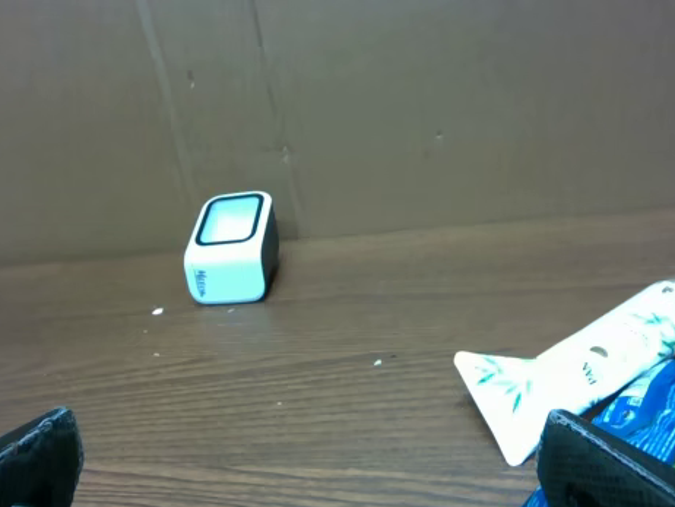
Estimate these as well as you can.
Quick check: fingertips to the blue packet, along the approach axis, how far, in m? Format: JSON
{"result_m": 0.133}
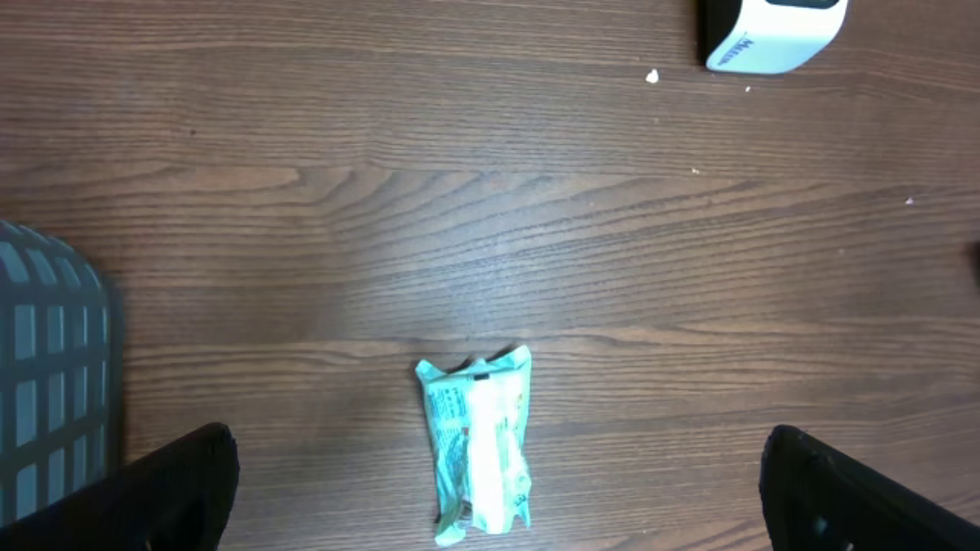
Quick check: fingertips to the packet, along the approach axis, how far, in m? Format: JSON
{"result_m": 0.191}
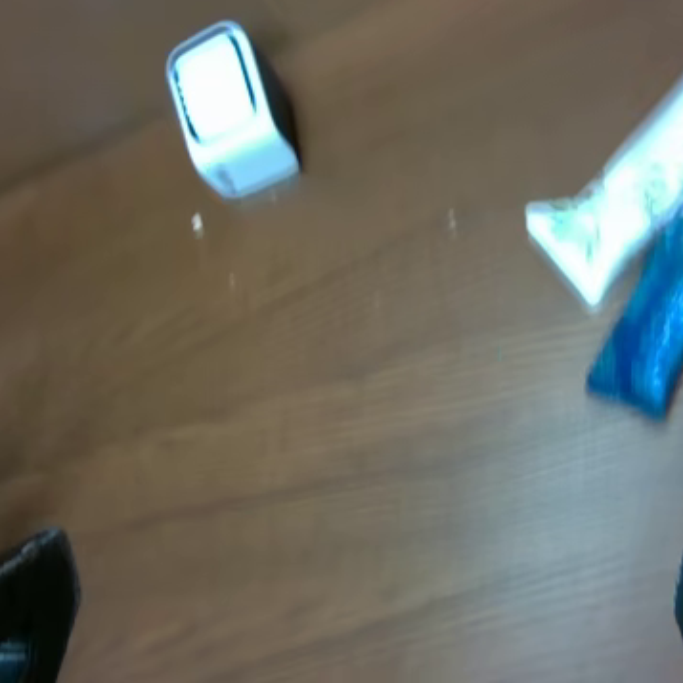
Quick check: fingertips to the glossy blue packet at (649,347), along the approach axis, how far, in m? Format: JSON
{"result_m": 0.272}
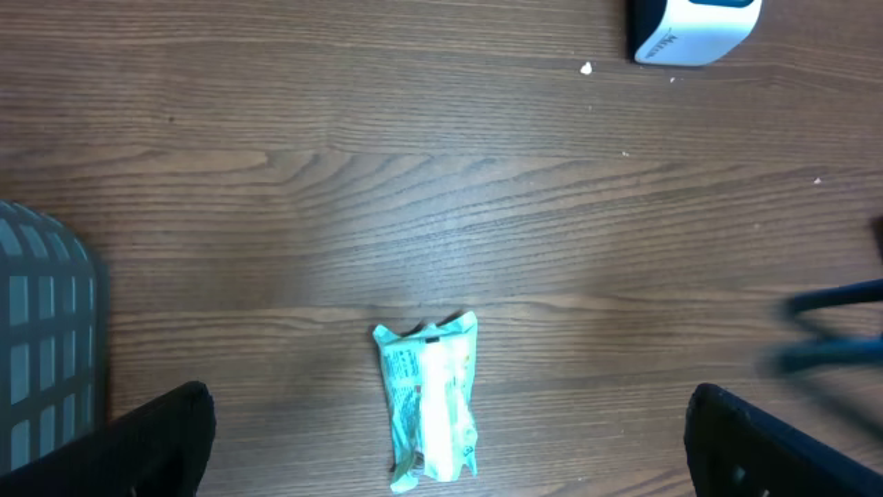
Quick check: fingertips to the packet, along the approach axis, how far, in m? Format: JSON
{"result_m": 0.191}
